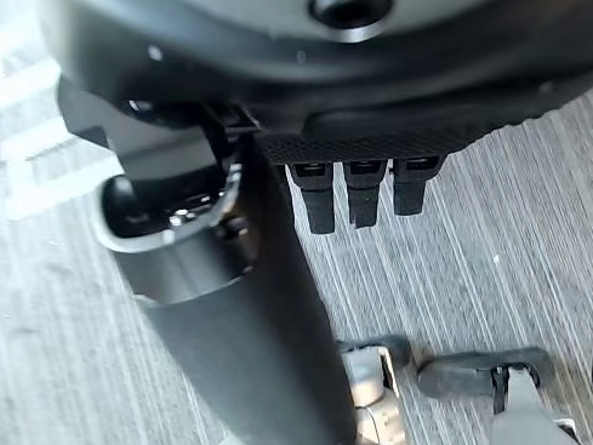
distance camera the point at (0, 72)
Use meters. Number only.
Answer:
0.894
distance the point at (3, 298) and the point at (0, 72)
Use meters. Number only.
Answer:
0.509
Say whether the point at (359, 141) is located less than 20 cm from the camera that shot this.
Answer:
Yes.
